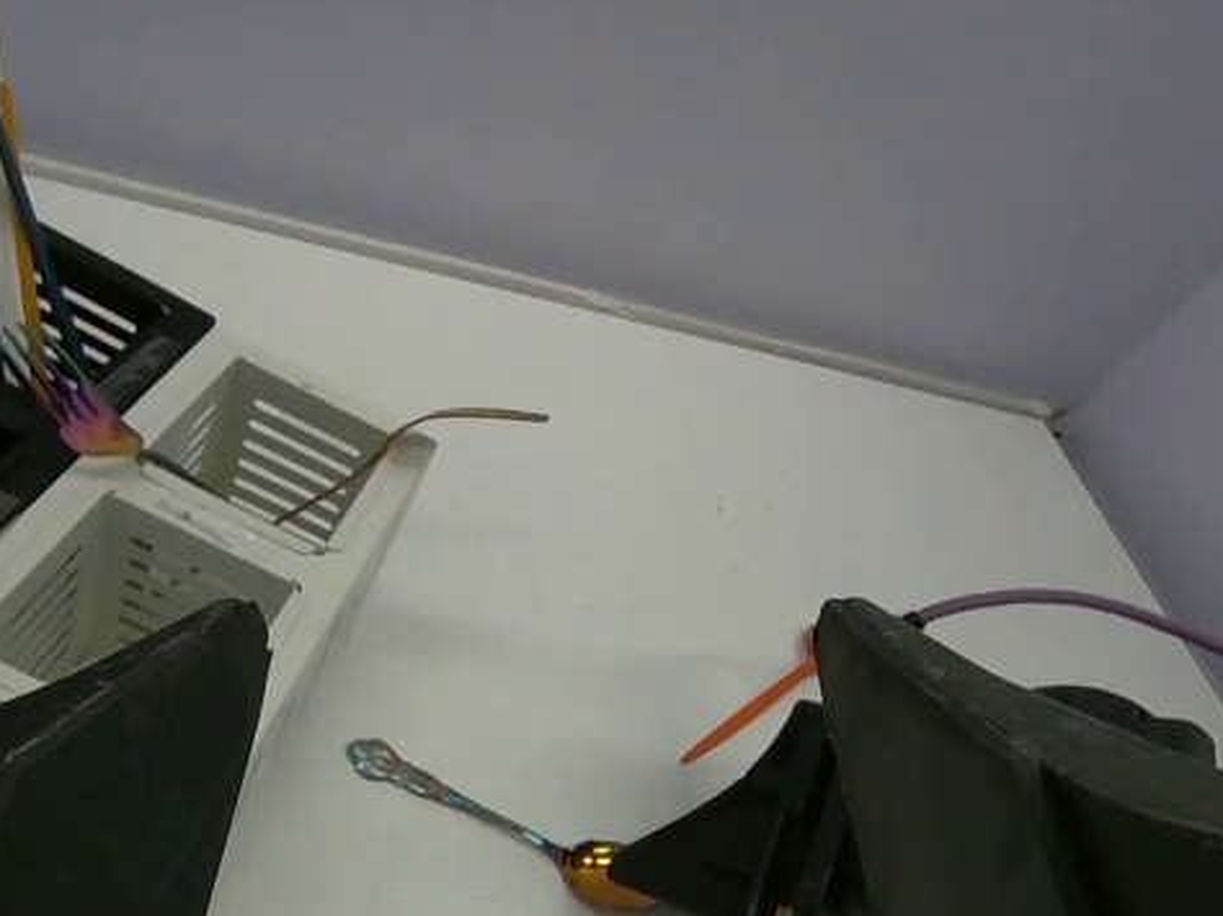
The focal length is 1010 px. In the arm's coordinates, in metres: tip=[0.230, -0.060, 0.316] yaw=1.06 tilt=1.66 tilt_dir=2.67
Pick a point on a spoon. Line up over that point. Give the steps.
Spoon: at (581, 863)
Spot straight below the gripper: below the image
Error right in the image ≈ 0.138 m
Error up in the image ≈ 0.118 m
Image right, in the arm's axes = (cos(yaw), sin(yaw)) = (cos(1.06), sin(1.06)) = (0.489, 0.872)
Image up, in the arm's axes = (-sin(yaw), cos(yaw)) = (-0.872, 0.489)
Move = error right × image right + error up × image up = 0.138 × (0.489, 0.872) + 0.118 × (-0.872, 0.489) = (-0.035, 0.178) m
Target = tip + move = (0.230, -0.060) + (-0.035, 0.178) = (0.195, 0.118) m
Distance to move = √((-0.035)² + 0.178²) = 0.181 m
Lined up already (within 0.02 m)? 0.181 ≥ 0.02, so no
